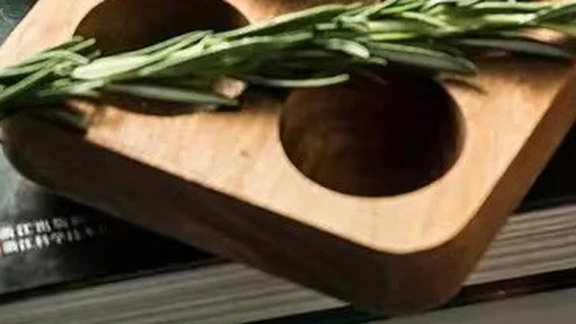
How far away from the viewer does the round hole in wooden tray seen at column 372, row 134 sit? roughly 75.0 centimeters
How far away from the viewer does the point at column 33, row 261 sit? roughly 73.0 centimeters
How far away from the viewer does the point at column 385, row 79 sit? roughly 74.2 centimeters
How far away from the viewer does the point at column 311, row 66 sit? roughly 72.3 centimeters
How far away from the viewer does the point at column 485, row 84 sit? roughly 72.5 centimeters
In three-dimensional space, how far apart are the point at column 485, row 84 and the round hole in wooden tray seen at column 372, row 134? roughly 3.9 centimeters
